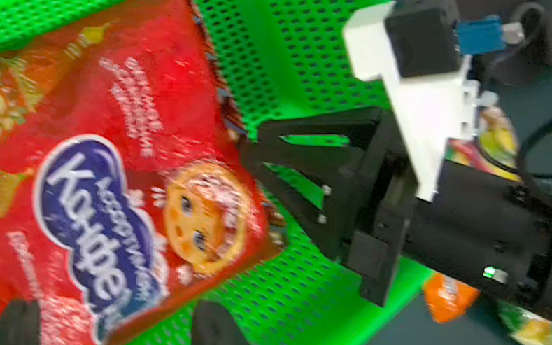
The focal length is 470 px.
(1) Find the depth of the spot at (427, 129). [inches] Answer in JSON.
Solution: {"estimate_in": 9.6}
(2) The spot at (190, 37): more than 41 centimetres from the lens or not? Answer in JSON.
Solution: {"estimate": false}
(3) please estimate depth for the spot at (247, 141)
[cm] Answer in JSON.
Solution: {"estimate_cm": 31.9}
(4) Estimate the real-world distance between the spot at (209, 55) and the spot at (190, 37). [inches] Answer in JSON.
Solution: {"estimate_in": 0.7}
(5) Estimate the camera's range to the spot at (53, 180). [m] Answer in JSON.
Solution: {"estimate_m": 0.239}
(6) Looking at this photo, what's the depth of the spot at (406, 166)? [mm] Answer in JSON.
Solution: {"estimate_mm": 281}
